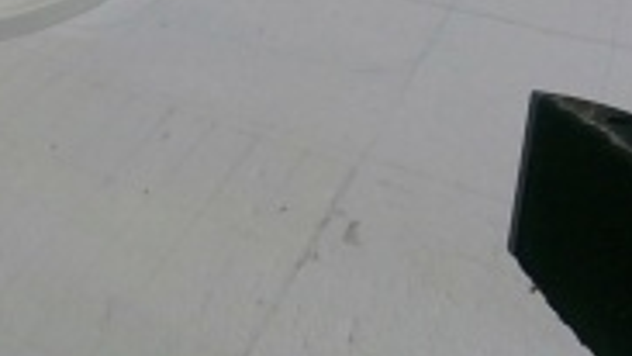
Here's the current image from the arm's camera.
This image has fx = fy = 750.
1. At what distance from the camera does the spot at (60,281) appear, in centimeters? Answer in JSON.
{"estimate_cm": 23.7}
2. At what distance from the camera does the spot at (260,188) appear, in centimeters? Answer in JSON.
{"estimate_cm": 27.7}
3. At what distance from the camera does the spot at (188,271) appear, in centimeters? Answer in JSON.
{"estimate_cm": 24.6}
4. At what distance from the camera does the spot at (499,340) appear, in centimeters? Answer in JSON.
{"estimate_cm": 24.0}
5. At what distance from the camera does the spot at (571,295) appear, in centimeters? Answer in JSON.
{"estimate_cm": 10.1}
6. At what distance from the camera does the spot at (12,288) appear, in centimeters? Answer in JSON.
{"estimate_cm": 23.2}
